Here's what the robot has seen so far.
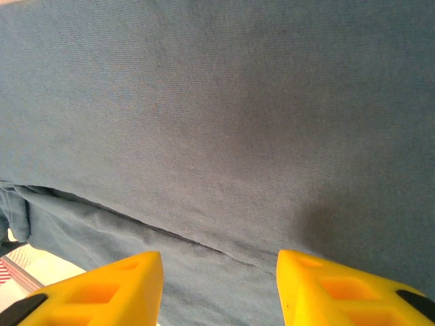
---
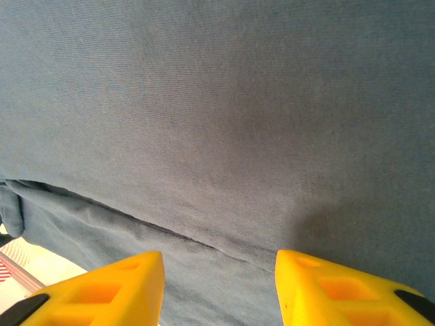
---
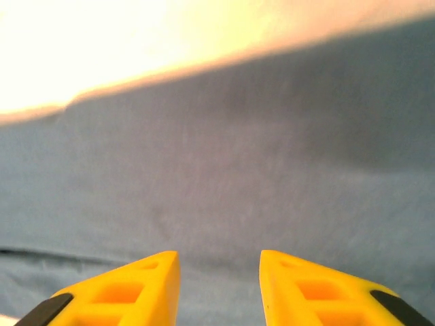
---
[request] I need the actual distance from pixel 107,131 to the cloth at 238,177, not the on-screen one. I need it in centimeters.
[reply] Around 8.6cm.
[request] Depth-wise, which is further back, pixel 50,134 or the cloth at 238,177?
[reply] Pixel 50,134.
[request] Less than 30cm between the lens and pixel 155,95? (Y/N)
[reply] Y.
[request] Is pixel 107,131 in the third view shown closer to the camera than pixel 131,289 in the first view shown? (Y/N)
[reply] N.
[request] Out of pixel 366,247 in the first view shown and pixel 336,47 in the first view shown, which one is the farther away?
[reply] Pixel 366,247 in the first view shown.
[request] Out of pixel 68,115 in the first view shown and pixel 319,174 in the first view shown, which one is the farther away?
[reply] Pixel 68,115 in the first view shown.
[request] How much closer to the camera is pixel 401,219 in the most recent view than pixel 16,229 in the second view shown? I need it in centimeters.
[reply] 15.5cm.
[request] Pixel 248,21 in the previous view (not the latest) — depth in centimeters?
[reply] Around 7.1cm.
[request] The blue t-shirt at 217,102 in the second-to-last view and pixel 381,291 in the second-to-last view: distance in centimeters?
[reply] Around 6.8cm.
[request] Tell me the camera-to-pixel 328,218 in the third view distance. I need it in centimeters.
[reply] Around 12.6cm.
